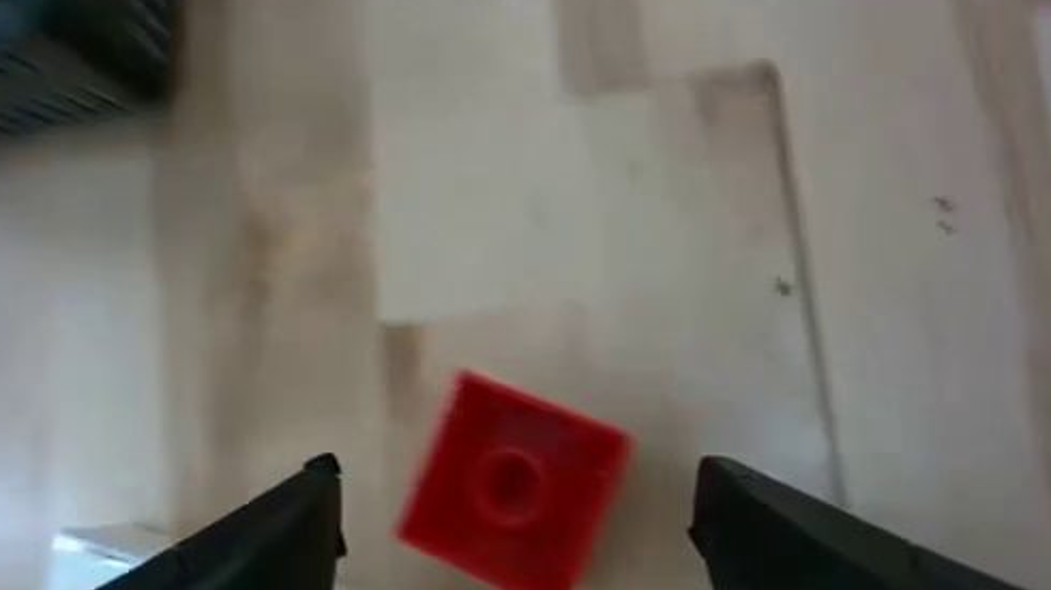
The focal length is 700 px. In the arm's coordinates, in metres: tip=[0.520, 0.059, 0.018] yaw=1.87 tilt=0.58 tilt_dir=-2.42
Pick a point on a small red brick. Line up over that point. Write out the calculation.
Small red brick: at (513, 488)
Spot straight below the gripper: (536, 485)
Offset right in the picture ≈ -0.004 m
Offset up in the picture ≈ -0.001 m
Picture right, in the arm's axes = (cos(yaw), sin(yaw)) = (cos(1.87), sin(1.87)) = (-0.295, 0.956)
Picture up, in the arm's axes = (-sin(yaw), cos(yaw)) = (-0.956, -0.295)
Move = offset right * picture right + offset up * picture up = -0.004 * (-0.295, 0.956) + (-0.001) * (-0.956, -0.295) = (0.002, -0.004) m
Target = tip + move = (0.520, 0.059) + (0.002, -0.004) = (0.522, 0.055) m
Length of the move = sqrt(0.002^2 + (-0.004)^2) = 0.004 m
Already lined up (within 0.02 m)? 0.004 < 0.02, so yes
